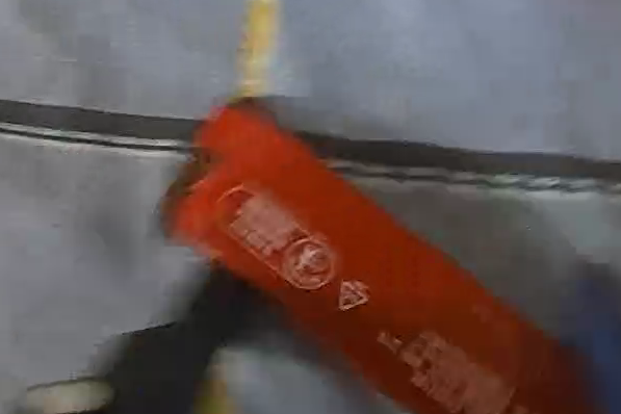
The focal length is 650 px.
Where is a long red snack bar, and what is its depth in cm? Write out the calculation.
Pixel: (256, 203)
Edges: (375, 388), (465, 271)
Size in pixels = sqrt((465 - 375)^2 + (388 - 271)^2) = 148 px
Real size ≈ 2.6 cm
Depth = focal length * real size / size in pixels = 650 * 2.6 / 148 = 11.4 cm
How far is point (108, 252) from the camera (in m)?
0.12
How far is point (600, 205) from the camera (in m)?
0.14
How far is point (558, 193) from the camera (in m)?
0.14
